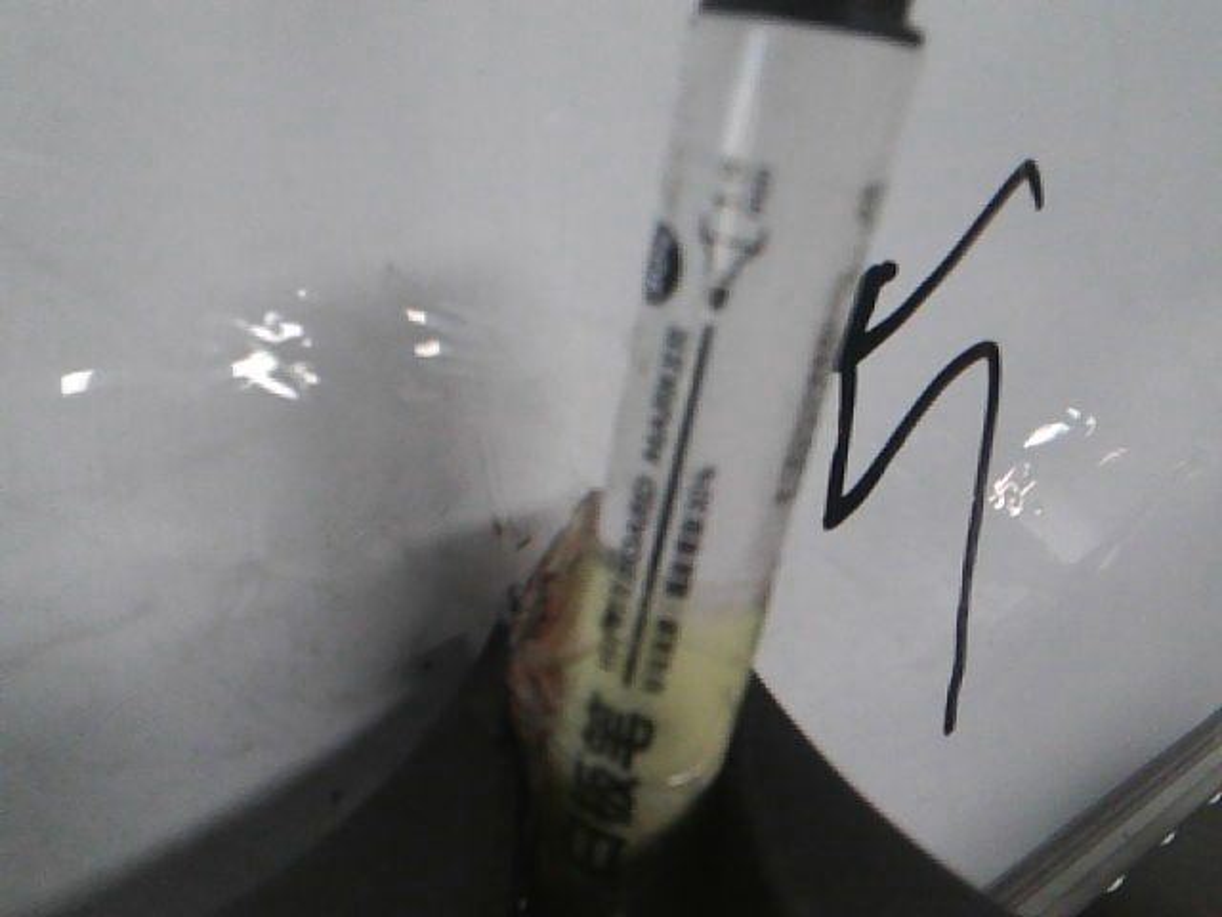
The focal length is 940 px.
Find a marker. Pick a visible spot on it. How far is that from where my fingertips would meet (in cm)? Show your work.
Where the fingertips would meet: at (609, 688), depth ≈ 11.6 cm
Marker: at (638, 629), depth ≈ 7.8 cm
Forward = object depth - fingertip depth = 7.8 - 11.6 = -3.8 cm
Right of the fingertips ≈ 0.3 cm
Down from the fingertips ≈ -1.6 cm
Total distance = sqrt(forward^2 + right^2 + down^2) = sqrt((-3.8)^2 + 0.3^2 + (-1.6)^2) = 4.1 cm
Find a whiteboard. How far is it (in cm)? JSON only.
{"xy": [396, 186], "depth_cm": 10.8}
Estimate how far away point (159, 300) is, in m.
0.098
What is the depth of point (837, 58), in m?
0.062
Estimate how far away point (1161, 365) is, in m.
0.205
